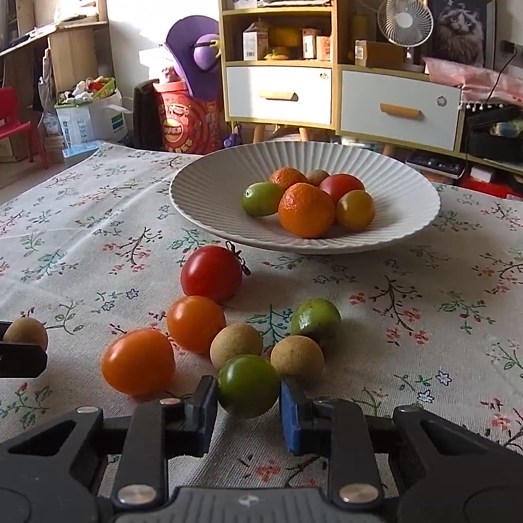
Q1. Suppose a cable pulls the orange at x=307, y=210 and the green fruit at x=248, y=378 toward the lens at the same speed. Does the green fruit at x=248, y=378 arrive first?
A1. yes

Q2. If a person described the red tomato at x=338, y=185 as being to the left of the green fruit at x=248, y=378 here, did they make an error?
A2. yes

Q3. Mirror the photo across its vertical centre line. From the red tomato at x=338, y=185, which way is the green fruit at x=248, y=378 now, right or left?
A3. right

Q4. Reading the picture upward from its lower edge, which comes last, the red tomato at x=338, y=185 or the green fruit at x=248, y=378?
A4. the red tomato

